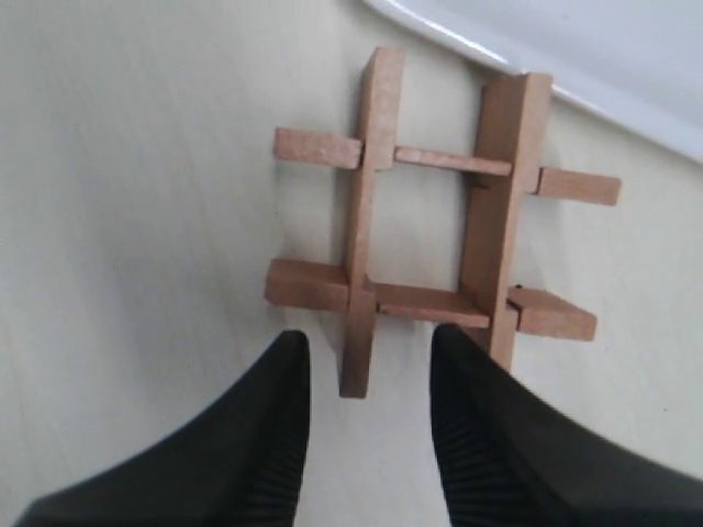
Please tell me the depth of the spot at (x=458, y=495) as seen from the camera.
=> About 9.6 cm
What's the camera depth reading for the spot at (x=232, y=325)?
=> About 13.8 cm
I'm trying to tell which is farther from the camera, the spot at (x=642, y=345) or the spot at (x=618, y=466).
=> The spot at (x=642, y=345)
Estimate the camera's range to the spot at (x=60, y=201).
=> About 12.8 cm
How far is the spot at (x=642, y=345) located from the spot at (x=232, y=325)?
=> About 11.4 cm
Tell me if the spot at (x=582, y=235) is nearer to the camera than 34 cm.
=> Yep
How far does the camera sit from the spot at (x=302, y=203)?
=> About 13.5 cm
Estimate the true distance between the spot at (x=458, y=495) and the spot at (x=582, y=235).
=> About 8.2 cm
